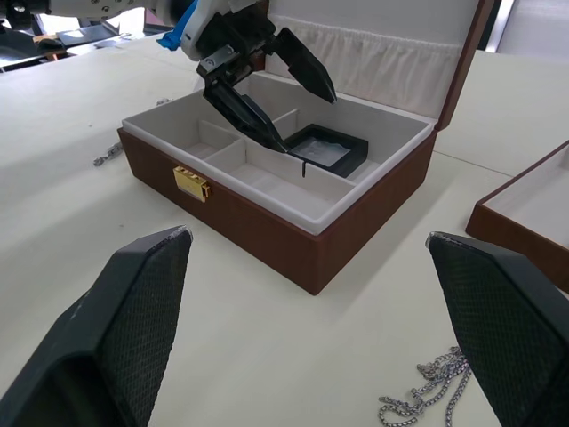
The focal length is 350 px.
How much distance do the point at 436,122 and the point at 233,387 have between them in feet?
0.849

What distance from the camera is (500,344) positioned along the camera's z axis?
0.235 ft

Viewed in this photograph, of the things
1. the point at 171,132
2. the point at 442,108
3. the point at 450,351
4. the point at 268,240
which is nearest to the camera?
the point at 450,351

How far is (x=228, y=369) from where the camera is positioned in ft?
0.626

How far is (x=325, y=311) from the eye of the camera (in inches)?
8.61

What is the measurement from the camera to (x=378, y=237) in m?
0.267

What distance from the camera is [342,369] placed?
19.0 cm

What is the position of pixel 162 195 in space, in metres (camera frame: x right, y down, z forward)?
(-0.110, -0.015, 0.313)

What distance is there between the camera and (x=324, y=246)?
0.670ft

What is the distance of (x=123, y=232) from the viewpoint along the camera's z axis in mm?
278

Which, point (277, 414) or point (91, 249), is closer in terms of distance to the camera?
point (277, 414)

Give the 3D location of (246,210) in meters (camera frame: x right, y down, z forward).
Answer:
(-0.024, -0.001, 0.230)

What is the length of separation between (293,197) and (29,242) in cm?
21.4

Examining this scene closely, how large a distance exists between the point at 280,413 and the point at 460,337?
0.393 ft

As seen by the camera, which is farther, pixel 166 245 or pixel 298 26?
pixel 298 26

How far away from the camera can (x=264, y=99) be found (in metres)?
0.391

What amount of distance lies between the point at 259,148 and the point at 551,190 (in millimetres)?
250

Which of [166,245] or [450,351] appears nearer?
[166,245]

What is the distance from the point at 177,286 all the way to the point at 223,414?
11.7 cm

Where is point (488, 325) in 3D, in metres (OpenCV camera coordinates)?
(0.045, 0.025, 0.075)

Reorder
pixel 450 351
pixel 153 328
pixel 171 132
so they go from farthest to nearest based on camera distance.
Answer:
1. pixel 171 132
2. pixel 450 351
3. pixel 153 328

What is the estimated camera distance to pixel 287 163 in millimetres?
305

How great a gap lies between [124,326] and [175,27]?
0.264 metres
